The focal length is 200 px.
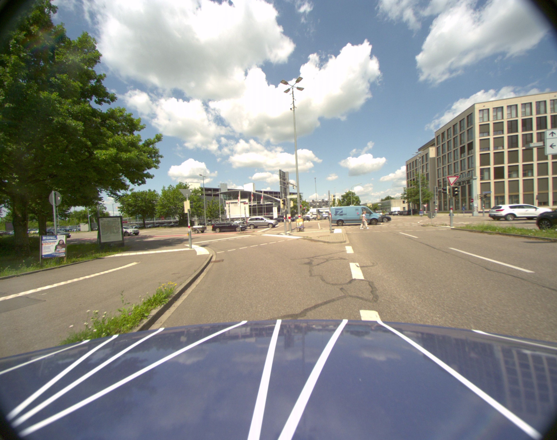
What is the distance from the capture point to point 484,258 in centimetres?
606

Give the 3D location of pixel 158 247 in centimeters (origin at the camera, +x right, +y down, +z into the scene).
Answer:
(-908, 191, 1465)

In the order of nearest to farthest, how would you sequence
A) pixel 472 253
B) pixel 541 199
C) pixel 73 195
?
pixel 472 253, pixel 73 195, pixel 541 199

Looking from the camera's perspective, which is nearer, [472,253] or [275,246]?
[472,253]

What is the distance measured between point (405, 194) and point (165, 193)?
2508 inches

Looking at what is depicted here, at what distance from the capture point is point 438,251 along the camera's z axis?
7.52 metres

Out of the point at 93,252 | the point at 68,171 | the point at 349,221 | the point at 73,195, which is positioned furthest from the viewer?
the point at 349,221

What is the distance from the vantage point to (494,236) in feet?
32.0

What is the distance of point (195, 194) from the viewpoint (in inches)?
2208

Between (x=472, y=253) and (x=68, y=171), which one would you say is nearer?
(x=472, y=253)

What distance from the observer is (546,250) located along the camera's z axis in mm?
6698

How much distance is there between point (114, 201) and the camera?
24484 mm

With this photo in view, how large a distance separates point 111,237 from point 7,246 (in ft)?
22.8

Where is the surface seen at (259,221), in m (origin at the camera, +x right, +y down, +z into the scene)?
(-3.04, -0.13, 28.97)

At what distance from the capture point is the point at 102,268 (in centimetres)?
771

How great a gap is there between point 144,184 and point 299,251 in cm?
1301

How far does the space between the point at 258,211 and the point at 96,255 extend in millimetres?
60669

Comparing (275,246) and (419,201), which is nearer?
(275,246)

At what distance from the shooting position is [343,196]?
56.9 meters

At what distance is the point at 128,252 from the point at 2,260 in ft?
25.1

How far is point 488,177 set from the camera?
47967 millimetres

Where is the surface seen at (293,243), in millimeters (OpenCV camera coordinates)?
(908, 1328, 12490)

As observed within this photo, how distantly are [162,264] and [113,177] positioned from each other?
8079 millimetres
